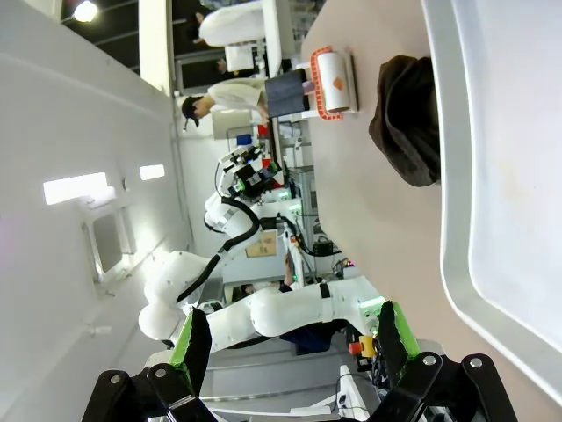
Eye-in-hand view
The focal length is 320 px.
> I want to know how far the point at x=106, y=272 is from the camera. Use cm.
Roughly 271.6 centimetres.
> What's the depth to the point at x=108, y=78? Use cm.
It's about 299.0 centimetres away.
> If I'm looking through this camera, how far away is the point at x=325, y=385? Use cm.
Maybe 337.8 centimetres.
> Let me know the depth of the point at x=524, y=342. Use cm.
18.0 centimetres from the camera.
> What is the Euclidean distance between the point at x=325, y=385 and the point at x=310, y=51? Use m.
They're about 3.556 metres apart.
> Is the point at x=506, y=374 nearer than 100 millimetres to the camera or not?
no
